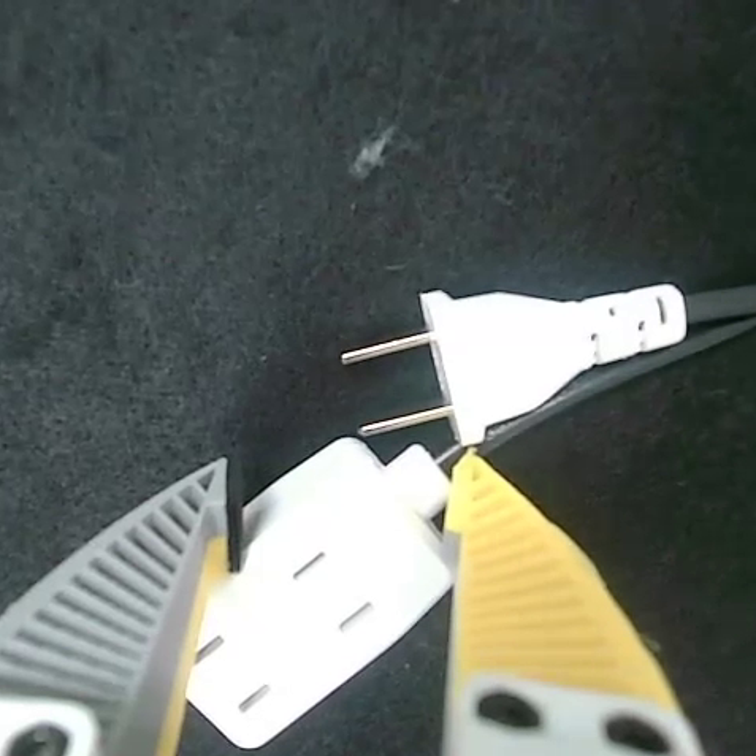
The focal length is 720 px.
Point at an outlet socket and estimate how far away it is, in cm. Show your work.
Position in the image: (324, 593)
Edges: (250, 503), (374, 659)
Apparent size = sqrt((374 - 250)^2 + (659 - 503)^2) = 199 px
Real size: about 3.3 cm
Depth = focal length * real size / apparent size = 720 * 3.3 / 199 = 11.9 cm
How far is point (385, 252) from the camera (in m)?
0.12
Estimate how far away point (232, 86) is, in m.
0.11
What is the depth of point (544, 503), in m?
0.13
